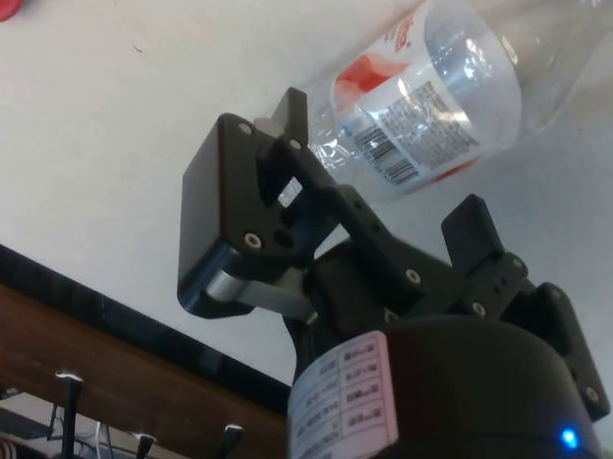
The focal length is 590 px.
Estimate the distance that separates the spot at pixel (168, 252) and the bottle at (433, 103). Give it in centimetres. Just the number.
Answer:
29.7
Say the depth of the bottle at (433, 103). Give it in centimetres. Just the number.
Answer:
21.4
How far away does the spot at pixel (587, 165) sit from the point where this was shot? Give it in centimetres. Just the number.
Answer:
30.4
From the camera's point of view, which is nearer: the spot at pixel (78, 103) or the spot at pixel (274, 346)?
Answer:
spot at pixel (78, 103)
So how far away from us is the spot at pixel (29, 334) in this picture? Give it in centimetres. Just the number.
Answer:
77.7
